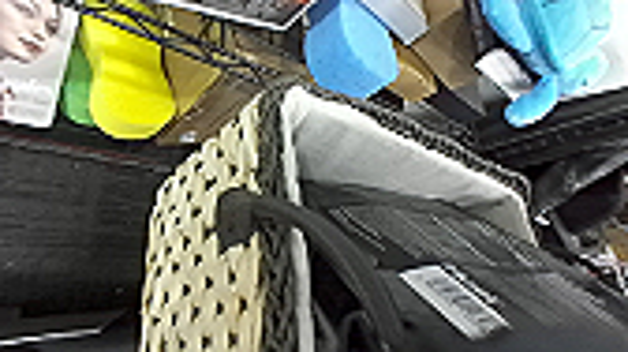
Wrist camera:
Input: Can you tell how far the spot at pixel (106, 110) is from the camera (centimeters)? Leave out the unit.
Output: 50.9
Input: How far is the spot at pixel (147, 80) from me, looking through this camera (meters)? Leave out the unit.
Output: 0.540
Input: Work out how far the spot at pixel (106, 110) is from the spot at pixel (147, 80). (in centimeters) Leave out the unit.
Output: 8.0
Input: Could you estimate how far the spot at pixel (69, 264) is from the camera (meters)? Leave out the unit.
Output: 0.695
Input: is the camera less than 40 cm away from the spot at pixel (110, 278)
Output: No
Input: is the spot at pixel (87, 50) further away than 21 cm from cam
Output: Yes
